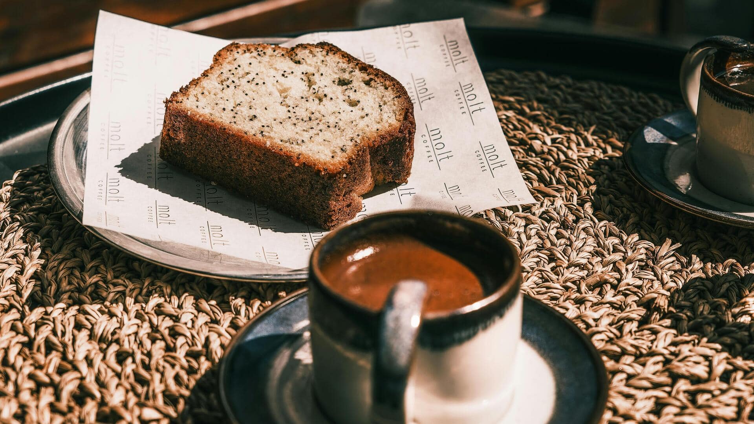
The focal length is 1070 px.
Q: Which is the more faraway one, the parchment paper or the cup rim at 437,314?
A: the parchment paper
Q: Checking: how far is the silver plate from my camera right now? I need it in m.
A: around 0.391 metres
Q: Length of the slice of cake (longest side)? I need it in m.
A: around 0.105 metres
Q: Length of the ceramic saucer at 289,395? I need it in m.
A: around 0.119 metres
